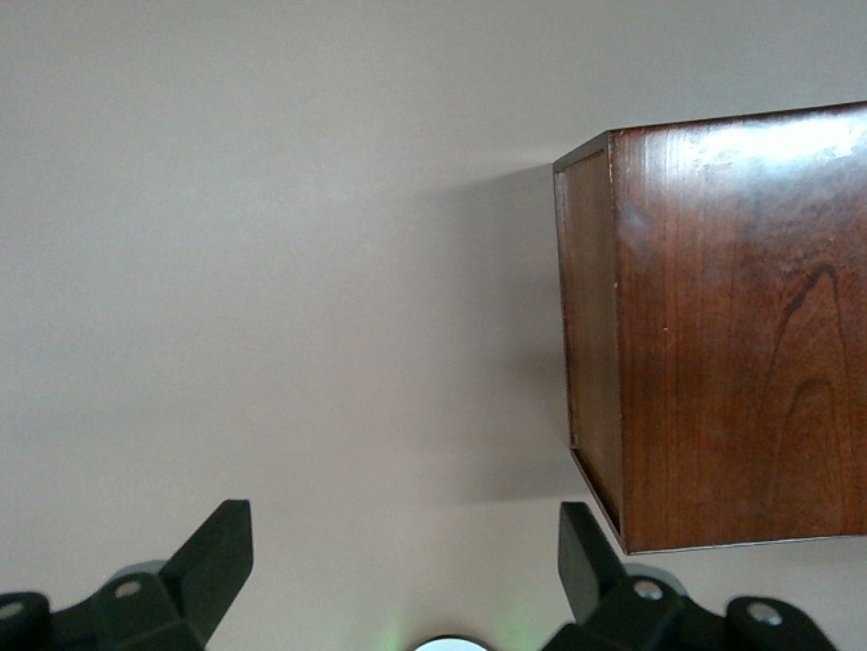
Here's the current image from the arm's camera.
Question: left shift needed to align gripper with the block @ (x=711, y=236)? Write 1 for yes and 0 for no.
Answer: 0

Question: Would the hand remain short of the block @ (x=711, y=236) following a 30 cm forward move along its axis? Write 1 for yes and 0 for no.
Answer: 0

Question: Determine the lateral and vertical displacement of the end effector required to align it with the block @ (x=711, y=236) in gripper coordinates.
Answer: 21.4 cm to the right, 11.3 cm up

